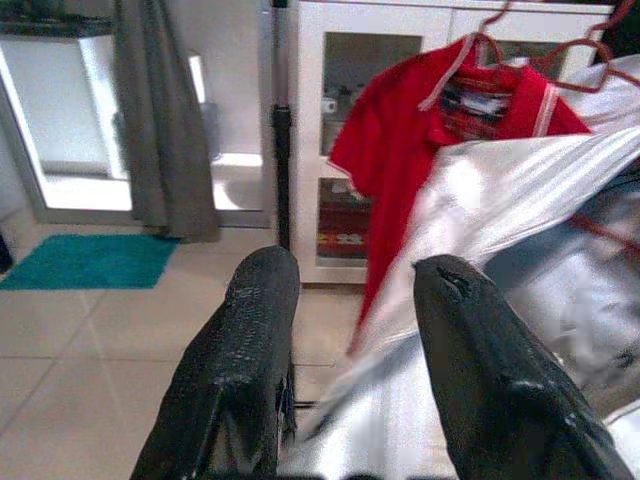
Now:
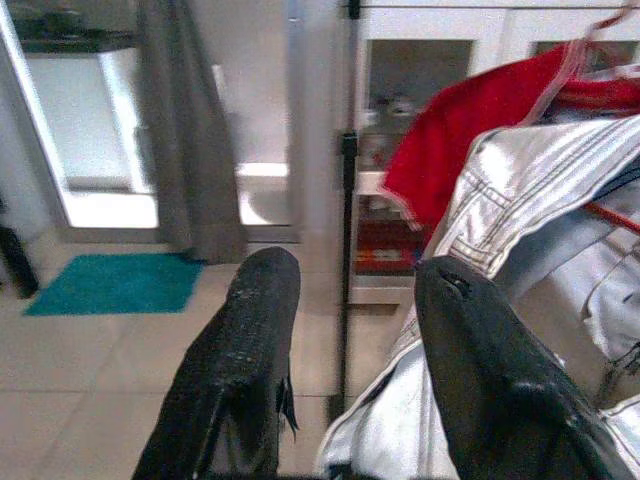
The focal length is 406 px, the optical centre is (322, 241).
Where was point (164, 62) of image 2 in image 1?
[140, 48]
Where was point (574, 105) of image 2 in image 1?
[473, 89]
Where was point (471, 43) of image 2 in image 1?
[420, 39]
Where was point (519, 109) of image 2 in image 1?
[434, 92]
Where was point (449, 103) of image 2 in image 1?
[381, 87]
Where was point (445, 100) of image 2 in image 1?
[378, 84]
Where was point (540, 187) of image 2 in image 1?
moved
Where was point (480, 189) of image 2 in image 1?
moved
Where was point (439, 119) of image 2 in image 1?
[374, 101]
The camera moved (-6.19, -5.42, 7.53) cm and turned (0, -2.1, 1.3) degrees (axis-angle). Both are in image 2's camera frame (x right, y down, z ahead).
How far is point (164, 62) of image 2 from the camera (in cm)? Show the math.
Same point in image 1: (140, 48)
Lens distortion: small
With the camera's turn undone = (140, 48) rotated by (0, 2.1, -1.3) degrees = (153, 55)
Shift in x = 153 - 164 = -11 px
Pixels from centre = 153 - 322 = -169 px
Depth = (focal length * move right - pixels from centre * move ahead) / shift = (406 * (-6.19) - (-169) * 7.53) / (-11) = (-2513.14 - (-1272.57)) / (-11) = -1240.57 / (-11) = 112.8 cm
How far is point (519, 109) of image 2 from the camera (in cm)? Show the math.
Same point in image 1: (434, 92)
Lens distortion: small
With the camera's turn undone = (434, 92) rotated by (0, 2.1, -1.3) degrees = (447, 88)
Shift in x = 447 - 519 = -72 px
Pixels from centre = 447 - 322 = 125 px
Depth = (focal length * move right - pixels from centre * move ahead) / shift = (406 * (-6.19) - 125 * 7.53) / (-72) = (-2513.14 - 941.25) / (-72) = -3454.39 / (-72) = 48.0 cm
